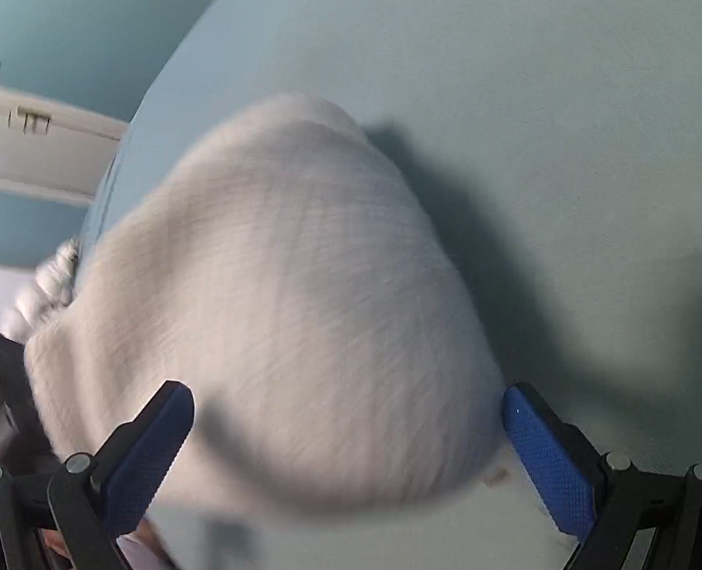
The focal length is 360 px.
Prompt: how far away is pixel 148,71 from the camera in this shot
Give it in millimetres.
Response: 1466 mm

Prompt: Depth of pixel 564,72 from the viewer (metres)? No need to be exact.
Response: 0.15 m

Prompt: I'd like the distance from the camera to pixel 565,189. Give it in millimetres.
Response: 154 mm

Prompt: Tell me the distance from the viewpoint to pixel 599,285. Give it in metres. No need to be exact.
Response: 0.14 m

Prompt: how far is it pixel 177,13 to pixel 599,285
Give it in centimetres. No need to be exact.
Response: 190 cm

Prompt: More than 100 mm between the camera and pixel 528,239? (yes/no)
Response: yes

